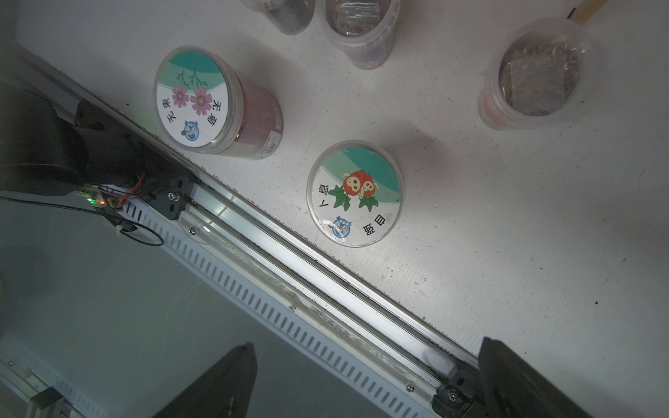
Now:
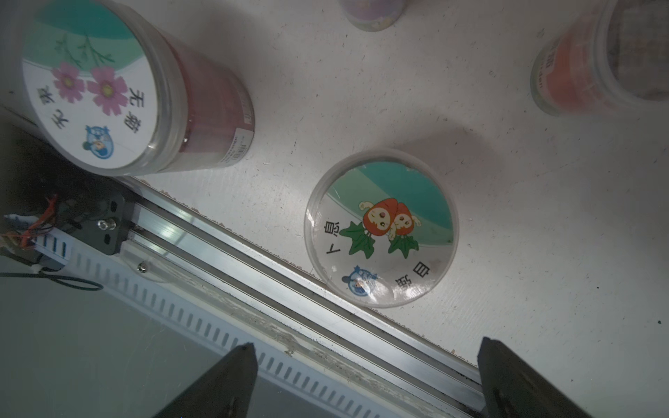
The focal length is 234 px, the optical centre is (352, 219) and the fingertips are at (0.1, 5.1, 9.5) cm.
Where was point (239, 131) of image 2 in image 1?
[272, 133]
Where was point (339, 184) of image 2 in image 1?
[329, 160]
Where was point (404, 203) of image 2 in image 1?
[369, 174]
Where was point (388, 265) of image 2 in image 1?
[358, 216]
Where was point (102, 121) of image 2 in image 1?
[195, 118]
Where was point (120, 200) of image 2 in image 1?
[185, 179]
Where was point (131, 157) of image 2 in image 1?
[207, 141]
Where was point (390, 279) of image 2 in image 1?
[359, 226]
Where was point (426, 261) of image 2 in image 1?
[383, 214]
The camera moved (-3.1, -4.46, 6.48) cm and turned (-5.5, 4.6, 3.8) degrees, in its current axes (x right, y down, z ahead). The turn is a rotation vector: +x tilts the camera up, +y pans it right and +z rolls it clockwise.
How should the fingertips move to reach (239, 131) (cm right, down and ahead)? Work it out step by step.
Same point in image 1: (272, 133)
Lens distortion: small, but non-square pixels can throw off triangulation
Estimated depth ≈ 17.4 cm
Right of the camera ≈ -8.5 cm
Down from the camera ≈ -6.1 cm
Offset = (right, down, depth) − fingertips = (-8.5, -6.1, 17.4) − (0.1, 5.1, 9.5) = (-8.6, -11.2, 7.9) cm
Between the fingers? no
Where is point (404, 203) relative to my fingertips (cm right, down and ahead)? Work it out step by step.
Same point in image 1: (369, 174)
Lens distortion: small
With the camera's turn undone = (369, 174) rotated by (5.5, -4.6, -3.8) degrees = (347, 150)
Disparity in x = 347 − 404 = -57 px
Pixels from centre = 347 − 352 = -5 px
Depth = (focal length × move right − pixels from centre × move ahead) / disparity = (234 × (-3.1) − (-5) × 6.48) / (-57) = (-725.4 − (-32.4)) / (-57) = -693 / (-57) = 12.2 cm
Right of the camera = (x − centre x) × depth / focal length = (404 − 352) × 12.2 / 234 = 2.7 cm
Down from the camera = (y − centre y) × depth / focal length = (203 − 219) × 12.2 / 234 = -0.8 cm
Offset = (right, down, depth) − fingertips = (2.7, -0.8, 12.2) − (0.1, 5.1, 9.5) = (2.6, -5.9, 2.7) cm
Between the fingers? no
